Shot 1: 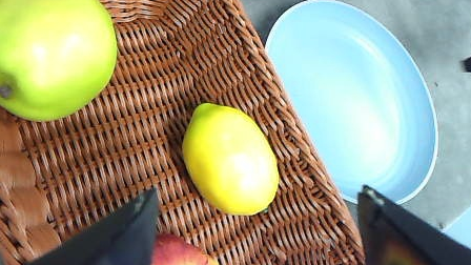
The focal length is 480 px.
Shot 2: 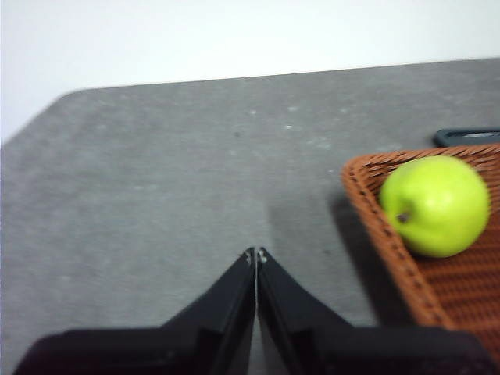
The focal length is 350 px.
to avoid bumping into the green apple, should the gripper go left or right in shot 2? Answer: left
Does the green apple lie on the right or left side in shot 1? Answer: left
